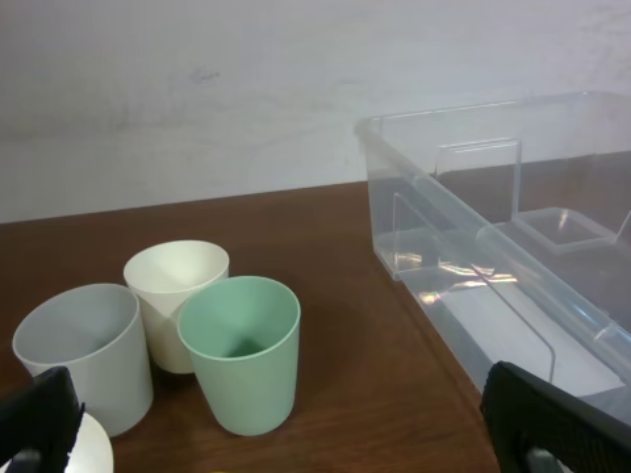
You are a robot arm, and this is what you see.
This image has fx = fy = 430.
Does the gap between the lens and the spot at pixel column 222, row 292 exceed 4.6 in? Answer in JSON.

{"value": true}

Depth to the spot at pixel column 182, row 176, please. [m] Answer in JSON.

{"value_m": 0.606}

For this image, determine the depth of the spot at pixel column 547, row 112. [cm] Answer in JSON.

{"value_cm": 45.3}

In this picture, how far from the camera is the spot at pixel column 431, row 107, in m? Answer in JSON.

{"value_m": 0.617}

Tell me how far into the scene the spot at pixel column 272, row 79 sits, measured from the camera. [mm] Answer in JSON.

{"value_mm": 564}

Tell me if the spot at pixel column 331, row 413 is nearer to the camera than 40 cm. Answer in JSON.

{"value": true}

